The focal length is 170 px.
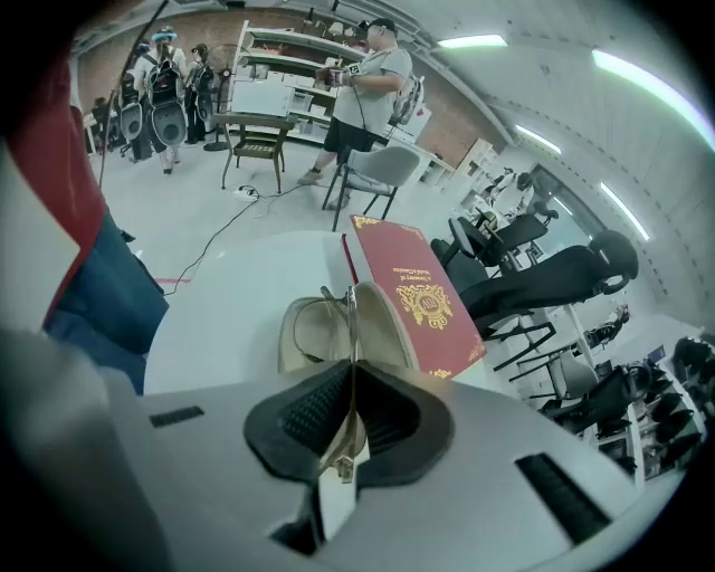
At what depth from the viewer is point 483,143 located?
9.921ft

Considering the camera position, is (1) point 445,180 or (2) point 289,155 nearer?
(2) point 289,155

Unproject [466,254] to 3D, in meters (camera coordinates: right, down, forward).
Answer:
(0.480, -0.114, 0.659)

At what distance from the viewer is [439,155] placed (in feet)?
11.606

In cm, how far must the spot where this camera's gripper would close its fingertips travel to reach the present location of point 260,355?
11.2

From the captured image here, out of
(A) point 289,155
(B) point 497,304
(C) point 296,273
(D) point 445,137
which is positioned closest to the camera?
(C) point 296,273

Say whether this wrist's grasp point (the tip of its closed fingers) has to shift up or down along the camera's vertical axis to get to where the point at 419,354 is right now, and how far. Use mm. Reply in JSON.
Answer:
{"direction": "down", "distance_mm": 30}

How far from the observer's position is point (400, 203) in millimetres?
2325

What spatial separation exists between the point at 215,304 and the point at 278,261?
0.331 feet

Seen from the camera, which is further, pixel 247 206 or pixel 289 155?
pixel 289 155

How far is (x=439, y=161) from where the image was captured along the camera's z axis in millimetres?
3350

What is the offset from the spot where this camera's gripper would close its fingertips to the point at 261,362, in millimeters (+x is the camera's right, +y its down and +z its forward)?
(-94, 34, 47)

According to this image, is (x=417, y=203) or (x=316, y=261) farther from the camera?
(x=417, y=203)

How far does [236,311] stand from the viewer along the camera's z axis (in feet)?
0.556

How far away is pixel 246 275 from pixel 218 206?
4.670ft

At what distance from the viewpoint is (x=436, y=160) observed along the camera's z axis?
332.5 cm

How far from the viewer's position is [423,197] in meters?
3.057

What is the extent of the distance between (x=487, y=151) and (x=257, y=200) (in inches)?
217.71

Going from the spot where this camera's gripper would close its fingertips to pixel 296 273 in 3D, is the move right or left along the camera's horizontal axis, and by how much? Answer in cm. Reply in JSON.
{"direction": "left", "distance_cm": 7.8}

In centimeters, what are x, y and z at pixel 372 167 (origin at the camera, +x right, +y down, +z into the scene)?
(9.5, -69.4, 91.7)

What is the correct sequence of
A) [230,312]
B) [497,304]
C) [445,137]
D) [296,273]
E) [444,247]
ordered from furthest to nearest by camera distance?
[445,137] → [444,247] → [497,304] → [296,273] → [230,312]

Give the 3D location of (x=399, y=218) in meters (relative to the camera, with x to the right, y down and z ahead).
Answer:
(0.529, -0.773, 2.003)

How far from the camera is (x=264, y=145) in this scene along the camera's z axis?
1268 mm

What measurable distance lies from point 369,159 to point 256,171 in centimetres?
142.0

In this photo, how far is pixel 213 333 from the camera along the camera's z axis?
147 millimetres

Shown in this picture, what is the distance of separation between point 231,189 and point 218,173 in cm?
41.5

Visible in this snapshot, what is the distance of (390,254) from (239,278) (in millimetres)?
215
